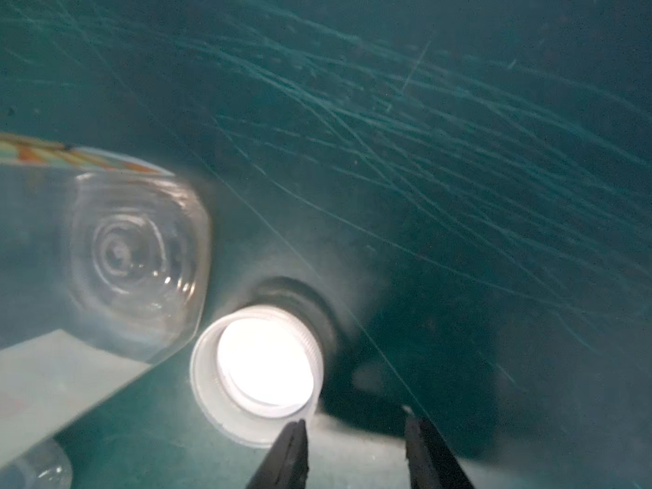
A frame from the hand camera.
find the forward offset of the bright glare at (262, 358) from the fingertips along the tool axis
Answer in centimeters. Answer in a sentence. The axial distance from the jaws to the bright glare at (262, 358) is 1.8 centimeters.
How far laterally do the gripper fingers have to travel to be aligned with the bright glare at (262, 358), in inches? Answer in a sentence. The side-to-side move that centers the gripper on the bright glare at (262, 358) is 1.2 inches to the left.
